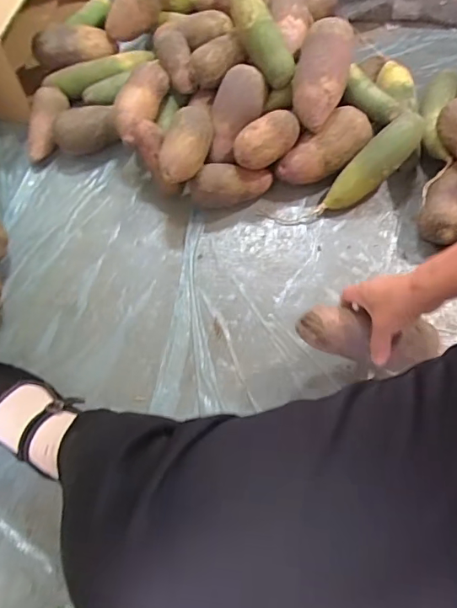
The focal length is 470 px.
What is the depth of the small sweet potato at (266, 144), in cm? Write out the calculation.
Endpoints: (234, 160), (298, 120)
Real size: about 11.6 cm
Apparent size = sqrt((298 - 234)^2 + (160 - 120)^2) = 75 px
Depth = focal length * real size / apparent size = 470 * 11.6 / 75 = 72.7 cm
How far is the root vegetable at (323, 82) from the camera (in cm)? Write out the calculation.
Endpoints: (337, 16), (306, 129)
Real size: about 18.4 cm
Apparent size = sqrt((337 - 306)^2 + (129 - 16)^2) = 117 px
Depth = focal length * real size / apparent size = 470 * 18.4 / 117 = 73.9 cm
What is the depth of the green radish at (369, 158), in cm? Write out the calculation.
Endpoints: (419, 114), (323, 211)
Real size: about 21.4 cm
Apparent size = sqrt((419 - 323)^2 + (211 - 114)^2) = 136 px
Depth = focal length * real size / apparent size = 470 * 21.4 / 136 = 74.0 cm
